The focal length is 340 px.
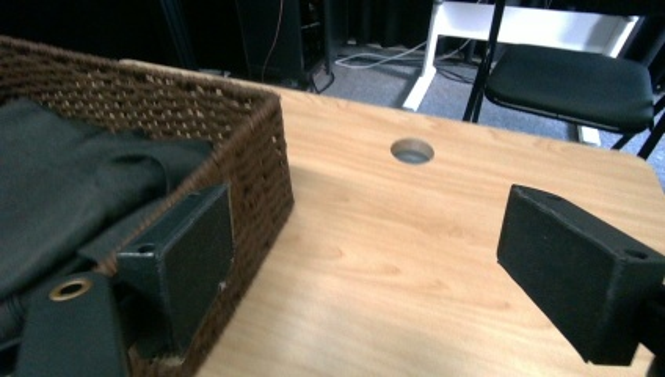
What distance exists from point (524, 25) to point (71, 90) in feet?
5.710

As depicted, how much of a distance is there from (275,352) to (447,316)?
12.6cm

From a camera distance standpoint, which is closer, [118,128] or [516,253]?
[516,253]

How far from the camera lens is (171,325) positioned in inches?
2.39

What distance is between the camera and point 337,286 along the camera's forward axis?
268 millimetres

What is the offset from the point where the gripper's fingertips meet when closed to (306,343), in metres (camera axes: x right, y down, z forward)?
(-0.026, 0.101, 0.124)

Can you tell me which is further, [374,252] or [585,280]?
[374,252]

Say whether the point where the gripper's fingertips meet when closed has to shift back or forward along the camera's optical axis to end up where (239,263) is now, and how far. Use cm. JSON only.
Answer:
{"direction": "forward", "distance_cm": 13.1}

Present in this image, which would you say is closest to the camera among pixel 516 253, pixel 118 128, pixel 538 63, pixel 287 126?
pixel 516 253

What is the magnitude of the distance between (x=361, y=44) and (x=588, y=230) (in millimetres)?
2315

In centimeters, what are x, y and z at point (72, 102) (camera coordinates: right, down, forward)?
(-27.9, -9.2, 36.4)

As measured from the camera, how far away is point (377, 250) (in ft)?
0.961

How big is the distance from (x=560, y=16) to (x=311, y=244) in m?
1.702

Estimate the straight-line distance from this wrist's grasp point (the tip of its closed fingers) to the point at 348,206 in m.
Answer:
0.220

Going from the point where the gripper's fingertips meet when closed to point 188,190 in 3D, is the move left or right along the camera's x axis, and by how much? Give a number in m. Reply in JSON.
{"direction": "left", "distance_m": 0.083}

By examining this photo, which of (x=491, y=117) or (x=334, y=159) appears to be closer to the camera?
(x=334, y=159)

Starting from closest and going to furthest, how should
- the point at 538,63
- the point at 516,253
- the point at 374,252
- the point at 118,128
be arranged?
the point at 516,253 → the point at 374,252 → the point at 118,128 → the point at 538,63

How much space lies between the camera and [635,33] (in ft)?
5.268

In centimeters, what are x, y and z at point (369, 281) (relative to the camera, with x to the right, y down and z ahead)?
(3.0, 7.5, 27.1)

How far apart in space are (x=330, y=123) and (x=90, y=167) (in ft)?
0.863

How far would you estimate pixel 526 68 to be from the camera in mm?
939

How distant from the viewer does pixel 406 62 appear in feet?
6.635

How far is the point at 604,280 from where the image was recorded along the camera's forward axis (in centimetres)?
6.4

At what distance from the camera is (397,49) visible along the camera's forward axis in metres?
2.115

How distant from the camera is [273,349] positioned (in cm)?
23.4

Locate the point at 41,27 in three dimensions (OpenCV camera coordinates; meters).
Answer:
(-0.897, -0.495, 1.047)

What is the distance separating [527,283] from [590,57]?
120.9cm
